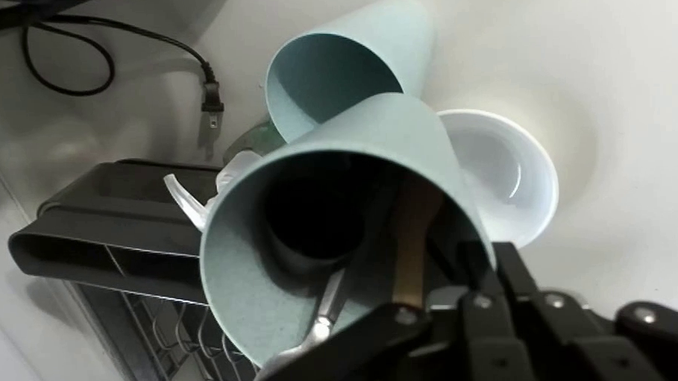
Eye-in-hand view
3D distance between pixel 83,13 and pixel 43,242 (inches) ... 7.9
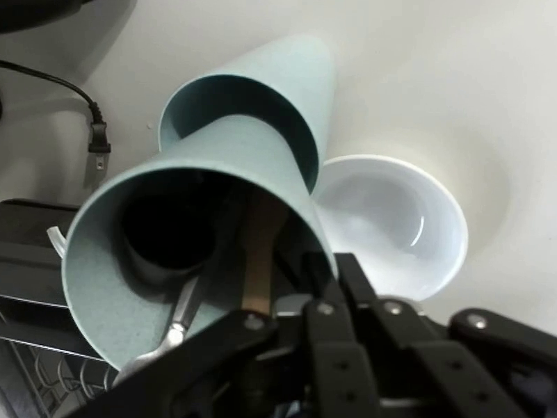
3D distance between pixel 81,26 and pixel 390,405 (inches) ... 15.0
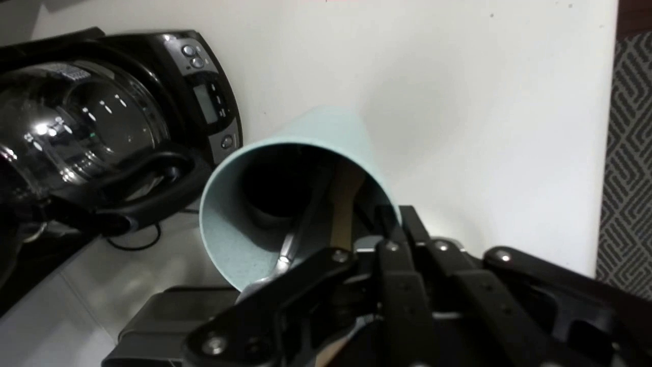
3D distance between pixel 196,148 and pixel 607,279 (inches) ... 64.4
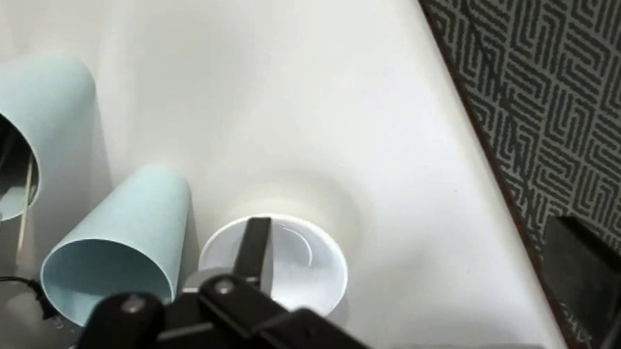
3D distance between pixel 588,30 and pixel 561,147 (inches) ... 12.9
